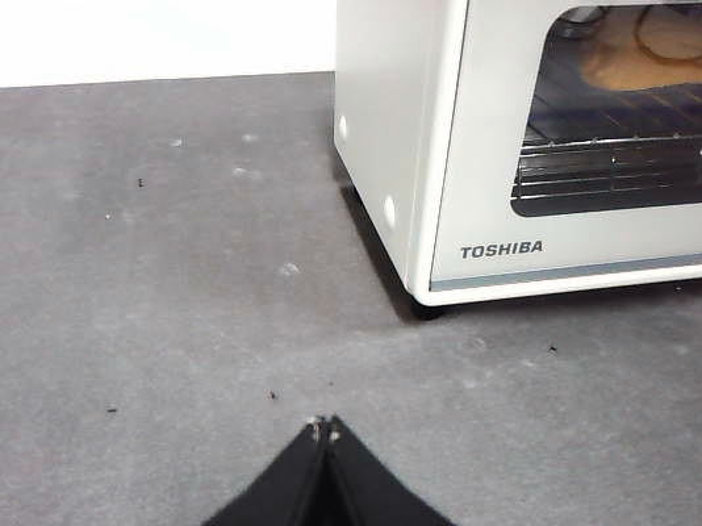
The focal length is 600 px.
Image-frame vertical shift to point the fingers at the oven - Up.
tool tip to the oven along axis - 17.1cm.
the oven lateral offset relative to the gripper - Right 9.5cm.
